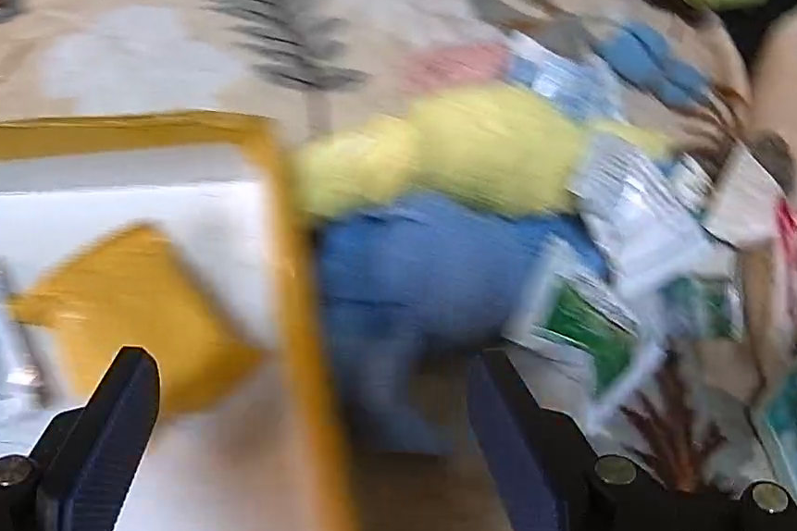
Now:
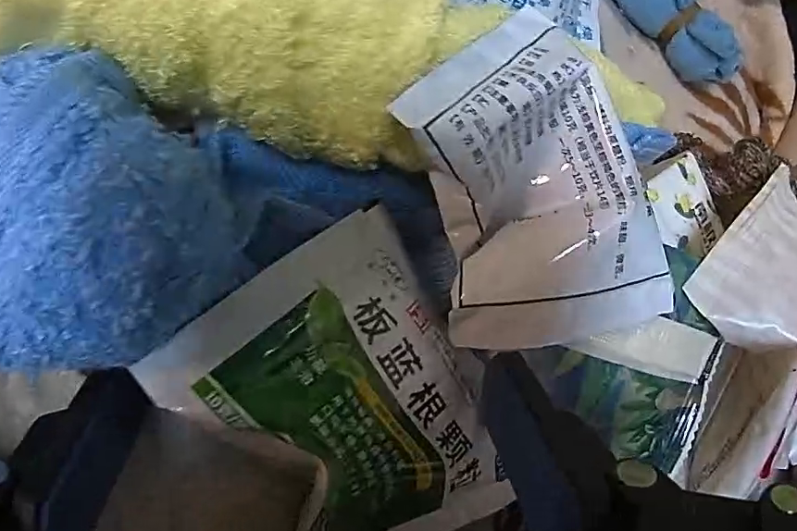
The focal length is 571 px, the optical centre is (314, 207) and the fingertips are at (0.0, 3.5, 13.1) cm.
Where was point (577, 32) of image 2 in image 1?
[612, 114]
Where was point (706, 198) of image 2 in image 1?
[705, 178]
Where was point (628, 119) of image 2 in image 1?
[655, 158]
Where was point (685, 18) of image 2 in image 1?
[664, 71]
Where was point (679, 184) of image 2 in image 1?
[685, 174]
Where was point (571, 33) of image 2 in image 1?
[611, 118]
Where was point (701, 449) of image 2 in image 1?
[749, 309]
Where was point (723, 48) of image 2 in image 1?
[692, 83]
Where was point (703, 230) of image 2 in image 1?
[706, 195]
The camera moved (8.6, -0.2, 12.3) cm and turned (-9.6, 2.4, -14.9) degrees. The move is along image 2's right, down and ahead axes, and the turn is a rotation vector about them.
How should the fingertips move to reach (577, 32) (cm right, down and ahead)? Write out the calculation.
Match in image 1: (612, 114)
Lens distortion: too large to triangulate
Depth ~ 17.8 cm
Right of the camera ~ 9.2 cm
Down from the camera ~ -6.1 cm
From the fingertips = (right, down, depth) - fingertips = (9.2, -6.1, 17.8) - (0.0, 3.5, 13.1) = (9.2, -9.6, 4.7) cm
Would the fingertips close on that exact spot? no
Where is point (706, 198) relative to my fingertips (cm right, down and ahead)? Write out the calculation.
Match in image 1: (705, 178)
Lens distortion: too large to triangulate
Depth ~ 16.4 cm
Right of the camera ~ 13.6 cm
Down from the camera ~ -0.3 cm
From the fingertips = (right, down, depth) - fingertips = (13.6, -0.3, 16.4) - (0.0, 3.5, 13.1) = (13.6, -3.8, 3.3) cm
Would the fingertips close on that exact spot? no
